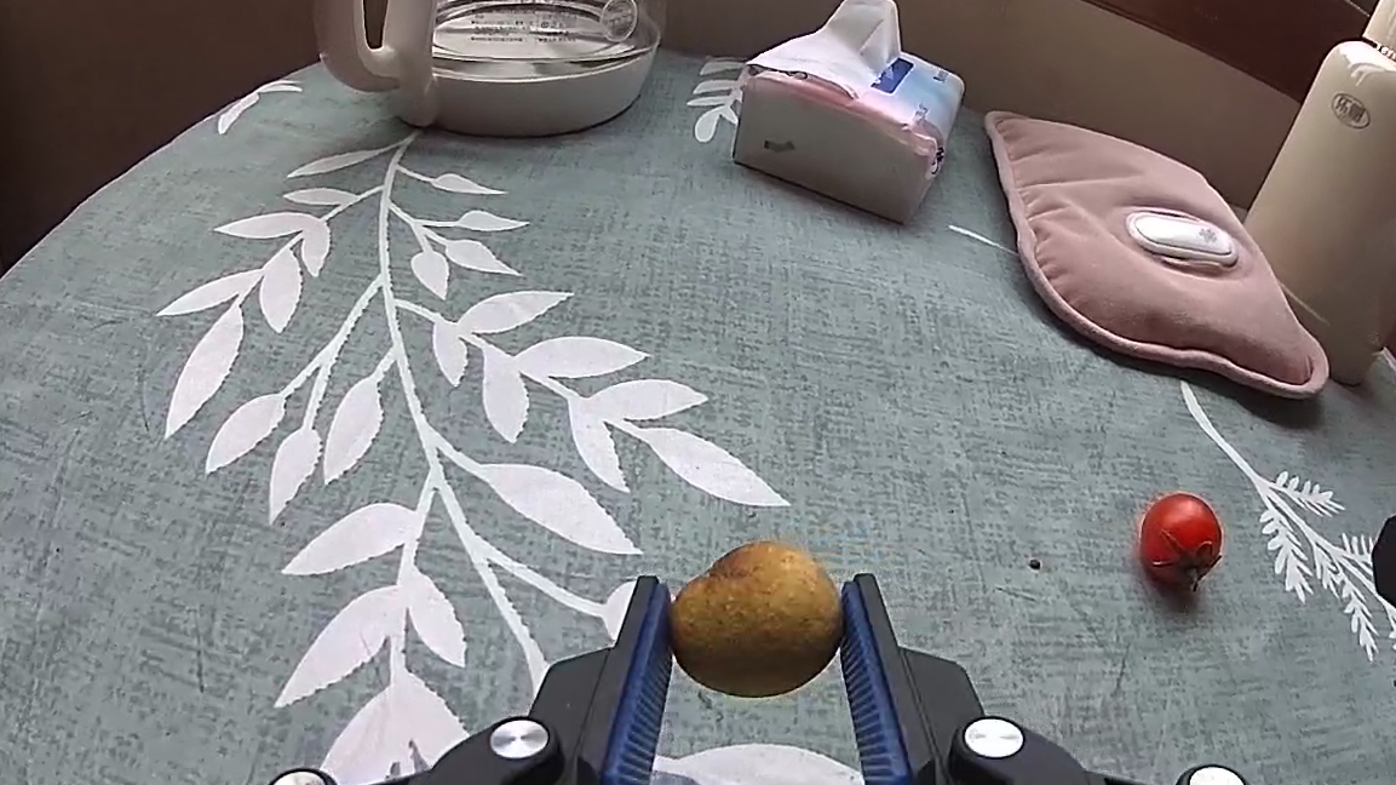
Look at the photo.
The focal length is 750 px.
Would a negative result for the width of the tissue pack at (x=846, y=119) minus the width of the brown-yellow fruit at (x=759, y=622) indicate a calculation mistake?
yes

If a horizontal line sweeps up the photo from its bottom edge, which would it touch first, the brown-yellow fruit at (x=759, y=622) or the tissue pack?
the brown-yellow fruit

If the red tomato at (x=1176, y=528) gets picked up only if it is not farther from the camera than the tissue pack, does the red tomato at (x=1176, y=528) get picked up?
yes

If one were laid flat on top of the other, which could end up completely hidden from above, the red tomato at (x=1176, y=528) or the tissue pack?
the red tomato

After the wrist spins the camera 360 degrees about its viewing axis, where does the grey-green leaf-print cloth at (x=335, y=430) appear, right or left?
left

If a function returns true when its first argument is nearer the camera, does `check(the brown-yellow fruit at (x=759, y=622), the red tomato at (x=1176, y=528))` return true?
yes

